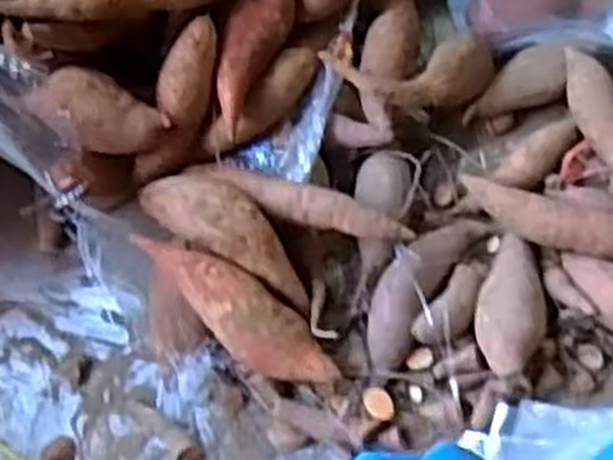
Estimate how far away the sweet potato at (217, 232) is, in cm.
54.4
